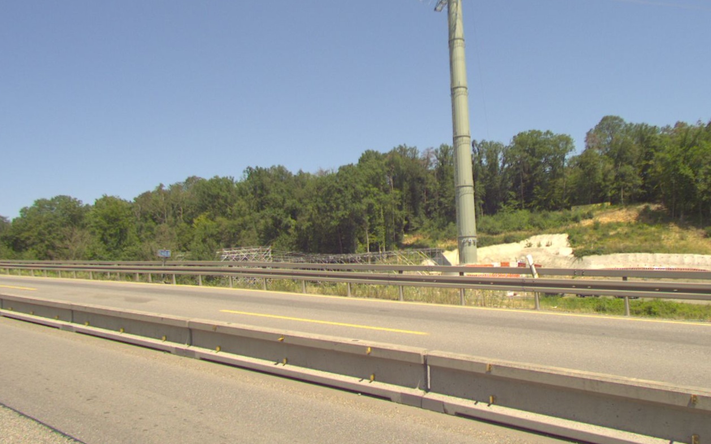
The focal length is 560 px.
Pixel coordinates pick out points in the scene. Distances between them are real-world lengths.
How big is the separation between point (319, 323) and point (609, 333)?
5228mm

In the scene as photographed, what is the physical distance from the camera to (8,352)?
8.56 meters

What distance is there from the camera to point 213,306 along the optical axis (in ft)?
47.5

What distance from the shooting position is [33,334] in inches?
408

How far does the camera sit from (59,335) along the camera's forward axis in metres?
10.2

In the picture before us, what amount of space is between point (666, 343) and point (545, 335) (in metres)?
1.79

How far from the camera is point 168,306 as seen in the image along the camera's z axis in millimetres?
14782

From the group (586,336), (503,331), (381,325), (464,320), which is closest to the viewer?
(586,336)

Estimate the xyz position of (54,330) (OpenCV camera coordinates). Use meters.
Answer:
(-5.69, 2.00, 10.86)

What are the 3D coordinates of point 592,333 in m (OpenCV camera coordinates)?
(3.84, 1.76, 8.96)

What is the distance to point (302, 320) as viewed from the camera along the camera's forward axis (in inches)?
451

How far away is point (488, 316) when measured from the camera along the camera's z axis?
11.6 metres

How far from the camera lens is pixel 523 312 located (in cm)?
1202

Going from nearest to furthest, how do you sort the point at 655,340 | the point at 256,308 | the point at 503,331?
the point at 655,340, the point at 503,331, the point at 256,308

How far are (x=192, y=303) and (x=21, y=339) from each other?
5.96 metres

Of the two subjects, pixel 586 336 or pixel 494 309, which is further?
pixel 494 309

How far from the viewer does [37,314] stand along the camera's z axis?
1168cm

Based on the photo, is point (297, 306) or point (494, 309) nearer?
point (494, 309)

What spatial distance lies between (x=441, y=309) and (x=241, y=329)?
4.76 meters

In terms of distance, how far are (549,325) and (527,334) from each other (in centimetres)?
104

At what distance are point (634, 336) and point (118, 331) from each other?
816 centimetres

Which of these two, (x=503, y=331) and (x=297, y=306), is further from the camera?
(x=297, y=306)

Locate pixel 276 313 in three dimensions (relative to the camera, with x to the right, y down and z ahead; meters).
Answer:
(-1.79, 2.02, 12.85)
